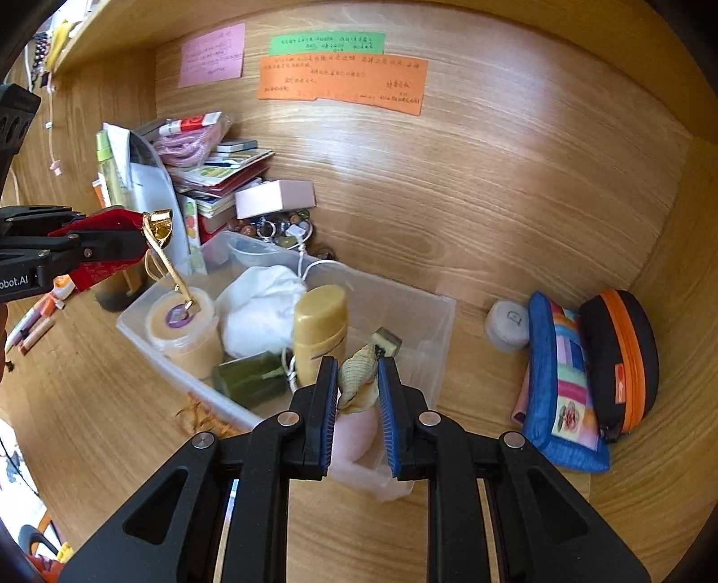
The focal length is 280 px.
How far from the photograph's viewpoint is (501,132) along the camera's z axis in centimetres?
20.8

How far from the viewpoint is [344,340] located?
0.197 metres

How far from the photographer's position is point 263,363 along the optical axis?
0.204 m

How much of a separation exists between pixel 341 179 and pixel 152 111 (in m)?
0.404

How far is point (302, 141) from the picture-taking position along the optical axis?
0.970ft

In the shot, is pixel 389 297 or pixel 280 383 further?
pixel 389 297

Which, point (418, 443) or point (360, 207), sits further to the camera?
point (360, 207)

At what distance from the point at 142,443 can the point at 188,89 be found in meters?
0.479

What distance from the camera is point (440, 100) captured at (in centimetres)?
21.3

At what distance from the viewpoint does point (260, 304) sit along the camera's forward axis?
23.0cm

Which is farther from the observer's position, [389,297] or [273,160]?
[273,160]

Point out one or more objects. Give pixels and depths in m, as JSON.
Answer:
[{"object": "small spiral seashell", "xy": [357, 375], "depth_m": 0.116}, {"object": "round tub", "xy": [182, 321], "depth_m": 0.195}, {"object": "dark green block", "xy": [251, 377], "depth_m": 0.195}, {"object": "tan bottle", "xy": [319, 328], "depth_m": 0.167}]

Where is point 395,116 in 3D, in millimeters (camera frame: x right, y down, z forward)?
(41, -189, 241)

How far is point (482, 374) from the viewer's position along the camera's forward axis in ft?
0.874

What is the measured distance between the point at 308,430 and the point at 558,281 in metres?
0.330

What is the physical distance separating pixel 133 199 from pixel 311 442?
441mm

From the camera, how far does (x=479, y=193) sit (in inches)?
10.17

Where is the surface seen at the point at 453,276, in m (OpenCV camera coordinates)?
(0.121, -0.027, 0.330)
